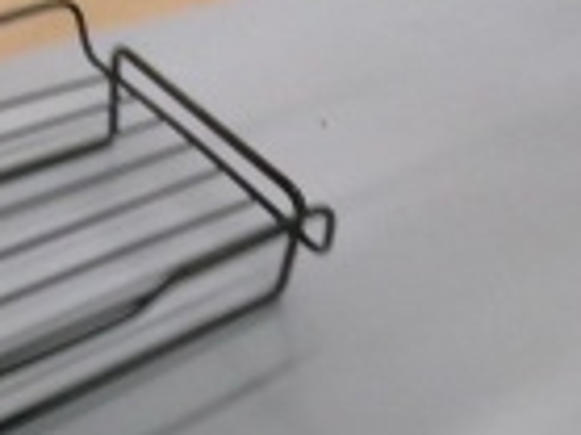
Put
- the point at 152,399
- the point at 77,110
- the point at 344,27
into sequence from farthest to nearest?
1. the point at 344,27
2. the point at 77,110
3. the point at 152,399

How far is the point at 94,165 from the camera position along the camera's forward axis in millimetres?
356

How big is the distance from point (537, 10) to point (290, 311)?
296mm

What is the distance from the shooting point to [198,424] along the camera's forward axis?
0.266 metres

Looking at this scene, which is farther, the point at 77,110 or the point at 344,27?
the point at 344,27

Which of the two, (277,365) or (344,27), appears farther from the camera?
(344,27)

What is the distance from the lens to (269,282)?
31.9 centimetres

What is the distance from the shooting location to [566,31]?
0.512 metres

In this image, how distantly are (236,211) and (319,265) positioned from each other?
0.041 metres

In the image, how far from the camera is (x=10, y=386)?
0.265 meters

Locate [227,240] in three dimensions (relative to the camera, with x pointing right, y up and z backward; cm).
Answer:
(-2.4, -0.9, -33.3)

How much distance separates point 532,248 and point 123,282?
15.9 centimetres

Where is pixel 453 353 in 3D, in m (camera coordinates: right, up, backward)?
(0.054, -0.046, -0.307)

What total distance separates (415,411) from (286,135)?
151 millimetres

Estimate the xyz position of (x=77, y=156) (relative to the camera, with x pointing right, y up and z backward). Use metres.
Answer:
(-0.085, 0.024, -0.359)

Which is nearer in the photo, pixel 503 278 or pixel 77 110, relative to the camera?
pixel 503 278

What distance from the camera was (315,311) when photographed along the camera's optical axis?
12.28 inches

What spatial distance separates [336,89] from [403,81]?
0.035 metres

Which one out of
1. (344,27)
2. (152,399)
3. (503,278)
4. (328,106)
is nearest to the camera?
(152,399)

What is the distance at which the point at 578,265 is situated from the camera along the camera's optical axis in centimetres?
35.6

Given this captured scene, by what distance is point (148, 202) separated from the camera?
1.126ft

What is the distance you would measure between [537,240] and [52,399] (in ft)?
0.653

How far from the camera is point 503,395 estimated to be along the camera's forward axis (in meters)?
0.296
